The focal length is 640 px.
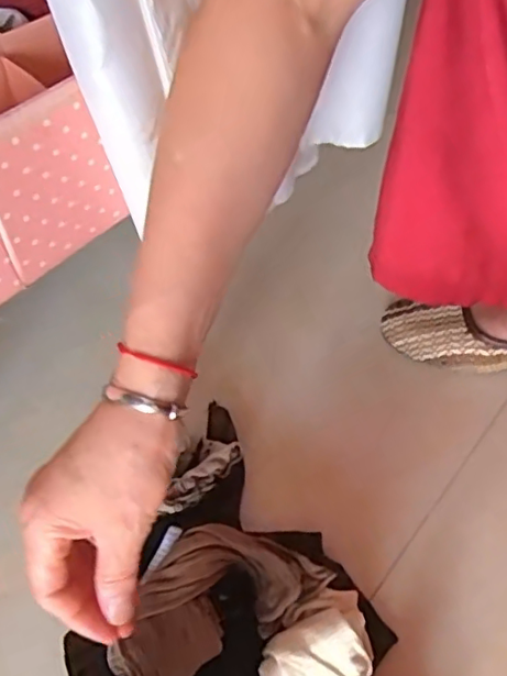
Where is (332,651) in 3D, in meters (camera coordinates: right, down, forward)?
(0.048, 0.188, 0.378)

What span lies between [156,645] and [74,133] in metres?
0.29

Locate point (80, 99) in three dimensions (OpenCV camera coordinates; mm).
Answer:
(-91, -127, 351)

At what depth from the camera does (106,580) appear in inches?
13.05

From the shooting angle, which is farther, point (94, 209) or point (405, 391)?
point (405, 391)

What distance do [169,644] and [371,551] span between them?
0.536 feet

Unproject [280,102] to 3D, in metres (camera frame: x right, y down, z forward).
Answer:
(0.014, -0.116, 0.319)

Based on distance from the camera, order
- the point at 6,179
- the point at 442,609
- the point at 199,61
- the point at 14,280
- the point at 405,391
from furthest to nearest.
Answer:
1. the point at 405,391
2. the point at 442,609
3. the point at 14,280
4. the point at 6,179
5. the point at 199,61

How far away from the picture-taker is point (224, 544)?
1.315 ft

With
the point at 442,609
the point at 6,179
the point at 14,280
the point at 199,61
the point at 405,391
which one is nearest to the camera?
the point at 199,61

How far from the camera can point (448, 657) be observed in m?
0.42

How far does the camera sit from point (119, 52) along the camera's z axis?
0.30 meters

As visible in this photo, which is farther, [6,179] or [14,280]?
[14,280]

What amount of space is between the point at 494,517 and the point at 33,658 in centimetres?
34.7

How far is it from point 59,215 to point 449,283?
0.27 metres

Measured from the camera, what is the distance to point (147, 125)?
348 mm

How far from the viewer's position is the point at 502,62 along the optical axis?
1.044ft

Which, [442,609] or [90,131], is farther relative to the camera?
[442,609]

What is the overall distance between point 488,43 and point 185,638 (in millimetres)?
362

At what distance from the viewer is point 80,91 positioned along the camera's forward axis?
1.136ft

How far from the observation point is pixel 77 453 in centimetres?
31.6

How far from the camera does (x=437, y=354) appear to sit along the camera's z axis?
53.6 cm

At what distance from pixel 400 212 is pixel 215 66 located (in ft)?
0.59
